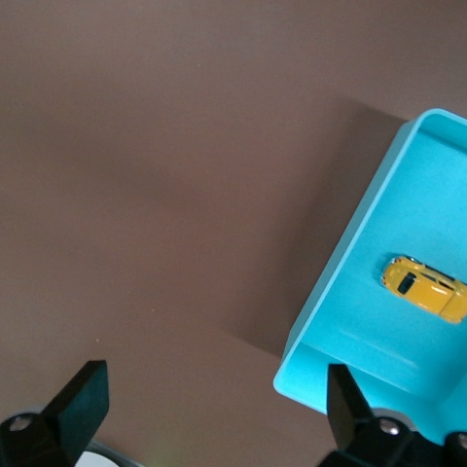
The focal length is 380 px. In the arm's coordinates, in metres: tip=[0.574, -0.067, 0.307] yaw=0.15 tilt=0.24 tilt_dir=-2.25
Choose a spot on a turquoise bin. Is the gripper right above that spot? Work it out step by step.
Turquoise bin: pixel (458, 198)
Going straight down, the gripper lands at: (279, 215)
Gap right in the picture ≈ 0.198 m
Gap up in the picture ≈ 0.024 m
Picture right, in the arm's axes = (cos(yaw), sin(yaw)) = (cos(0.15), sin(0.15)) = (0.989, 0.149)
Picture up, in the arm's axes = (-sin(yaw), cos(yaw)) = (-0.149, 0.989)
Move = gap right * picture right + gap up * picture up = 0.198 * (0.989, 0.149) + 0.024 * (-0.149, 0.989) = (0.192, 0.053) m
Target = tip + move = (0.574, -0.067) + (0.192, 0.053) = (0.766, -0.014) m
Length of the move = sqrt(0.192^2 + 0.053^2) = 0.199 m
Lined up (within 0.02 m)? 0.199 >= 0.02, so no
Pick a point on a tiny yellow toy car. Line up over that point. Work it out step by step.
Tiny yellow toy car: pixel (411, 279)
Going straight down, the gripper lands at: (279, 215)
Gap right in the picture ≈ 0.149 m
Gap up in the picture ≈ -0.061 m
Picture right, in the arm's axes = (cos(yaw), sin(yaw)) = (cos(0.15), sin(0.15)) = (0.989, 0.149)
Picture up, in the arm's axes = (-sin(yaw), cos(yaw)) = (-0.149, 0.989)
Move = gap right * picture right + gap up * picture up = 0.149 * (0.989, 0.149) + (-0.061) * (-0.149, 0.989) = (0.156, -0.038) m
Target = tip + move = (0.574, -0.067) + (0.156, -0.038) = (0.730, -0.105) m
Length of the move = sqrt(0.156^2 + (-0.038)^2) = 0.161 m
Lined up before the move (within 0.02 m)? 0.161 >= 0.02, so no
